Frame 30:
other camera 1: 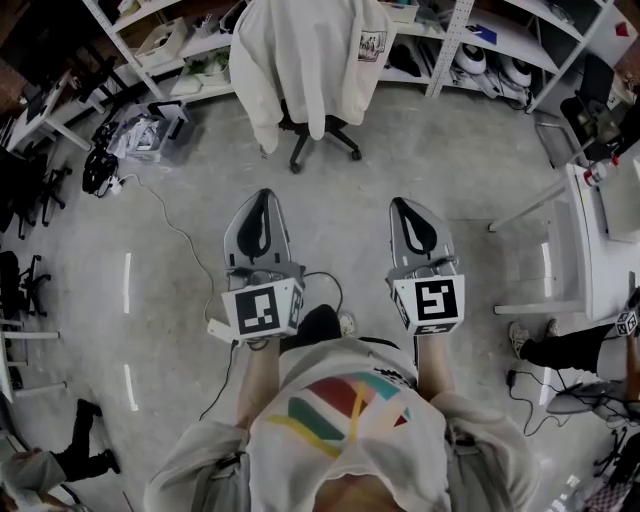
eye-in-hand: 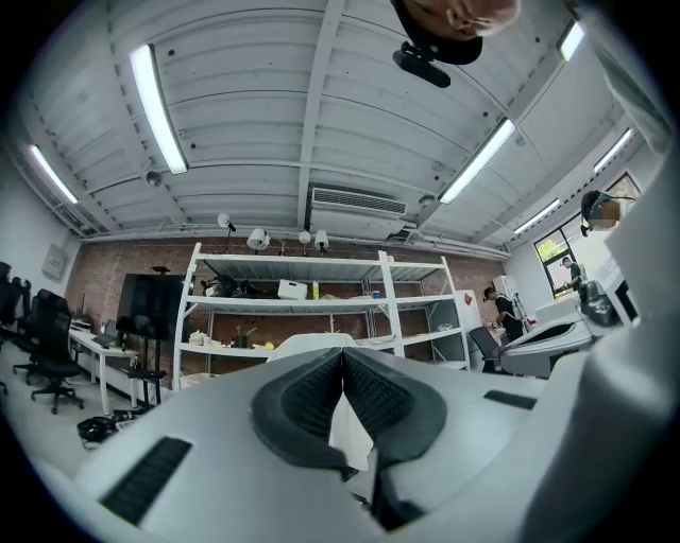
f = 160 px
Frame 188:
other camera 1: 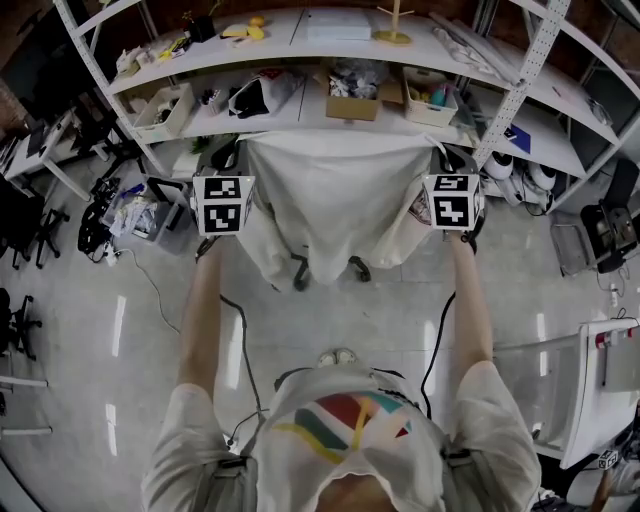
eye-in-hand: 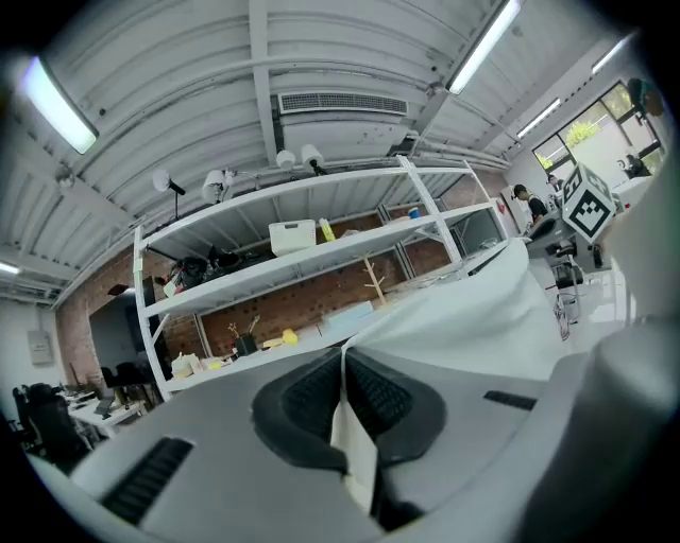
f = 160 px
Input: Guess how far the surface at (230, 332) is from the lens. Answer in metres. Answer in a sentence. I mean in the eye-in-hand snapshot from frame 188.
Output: Relative to the camera, the surface at (230, 332) sits at a depth of 1.15 m.
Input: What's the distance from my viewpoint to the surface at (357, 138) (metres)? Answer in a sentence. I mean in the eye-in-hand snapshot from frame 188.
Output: The surface at (357, 138) sits 1.34 m from the camera.
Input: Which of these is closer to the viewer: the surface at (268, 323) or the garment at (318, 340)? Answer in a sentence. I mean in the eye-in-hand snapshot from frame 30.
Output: Between the garment at (318, 340) and the surface at (268, 323), the nearer to the camera turns out to be the garment at (318, 340).
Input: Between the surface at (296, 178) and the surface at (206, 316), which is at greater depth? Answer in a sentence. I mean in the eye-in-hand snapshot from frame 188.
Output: Comparing the surface at (206, 316) and the surface at (296, 178), the more distant object is the surface at (296, 178).
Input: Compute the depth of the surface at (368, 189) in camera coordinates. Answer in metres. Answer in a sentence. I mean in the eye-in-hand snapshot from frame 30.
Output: The surface at (368, 189) has a depth from the camera of 1.97 m.
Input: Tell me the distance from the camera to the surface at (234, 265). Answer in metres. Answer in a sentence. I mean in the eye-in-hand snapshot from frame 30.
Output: In camera coordinates, the surface at (234, 265) has a depth of 1.48 m.
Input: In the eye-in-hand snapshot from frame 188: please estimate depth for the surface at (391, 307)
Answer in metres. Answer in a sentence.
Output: In camera coordinates, the surface at (391, 307) has a depth of 0.79 m.
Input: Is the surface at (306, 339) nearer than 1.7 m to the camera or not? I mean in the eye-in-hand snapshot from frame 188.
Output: yep
